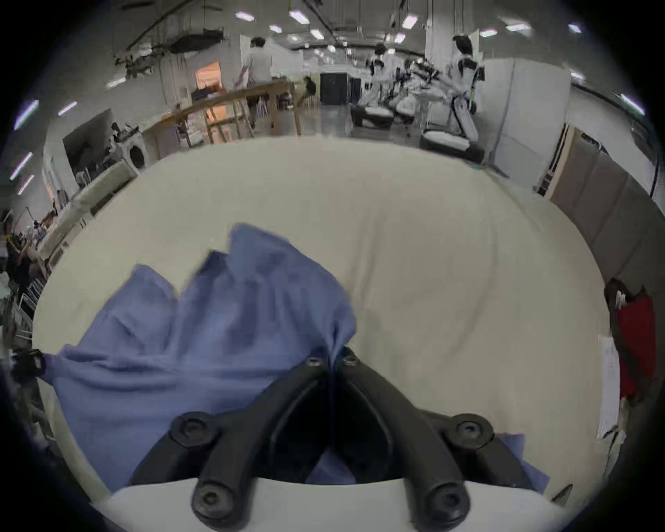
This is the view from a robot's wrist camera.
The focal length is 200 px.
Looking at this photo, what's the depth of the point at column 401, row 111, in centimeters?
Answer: approximately 307.5 cm
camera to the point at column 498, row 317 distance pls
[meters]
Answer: approximately 0.172 m
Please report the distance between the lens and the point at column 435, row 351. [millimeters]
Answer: approximately 157 mm
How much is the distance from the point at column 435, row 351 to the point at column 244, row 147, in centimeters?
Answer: approximately 80.3 cm
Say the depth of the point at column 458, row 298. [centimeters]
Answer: approximately 19.3 cm
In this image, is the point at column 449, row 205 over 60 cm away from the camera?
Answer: no
